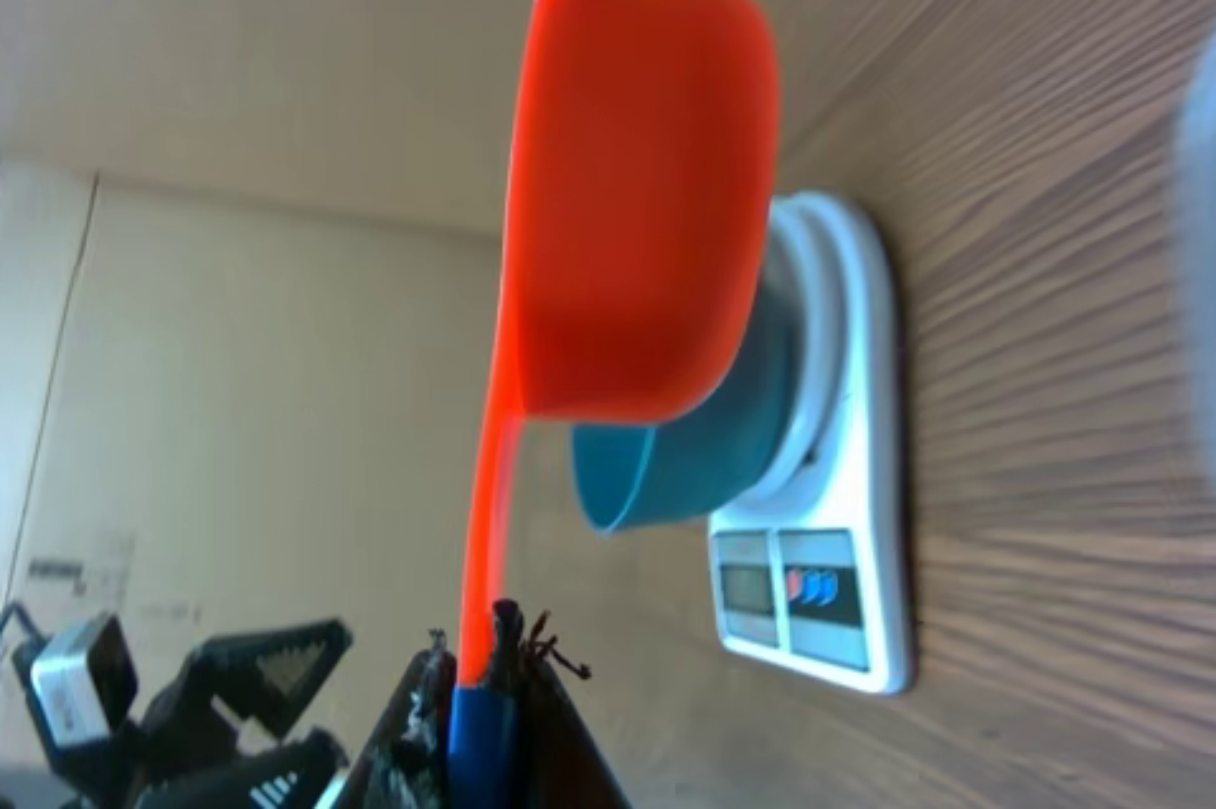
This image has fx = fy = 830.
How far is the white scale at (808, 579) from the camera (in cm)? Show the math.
Physical size: about 21.1 cm
Edge pixels: (793, 196), (813, 675)
Size in the image = sqrt((813 - 793)^2 + (675 - 196)^2) = 479 px
Depth = focal length * physical size / size in the image = 830 * 21.1 / 479 = 36.6 cm
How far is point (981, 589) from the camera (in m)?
0.28
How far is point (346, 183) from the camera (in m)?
1.01
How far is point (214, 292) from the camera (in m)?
1.13
